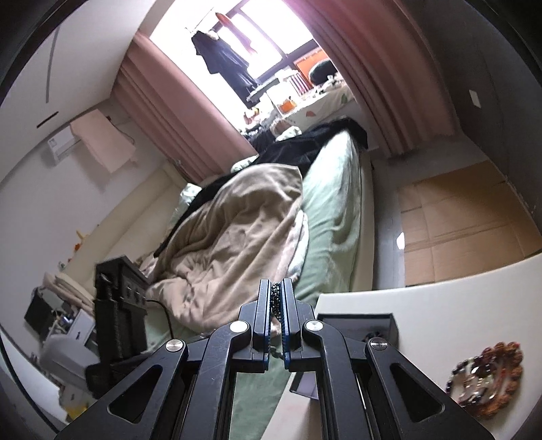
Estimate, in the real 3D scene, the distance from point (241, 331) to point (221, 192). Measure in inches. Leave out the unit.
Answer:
27.0
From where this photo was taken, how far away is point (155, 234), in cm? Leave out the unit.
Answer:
200.8
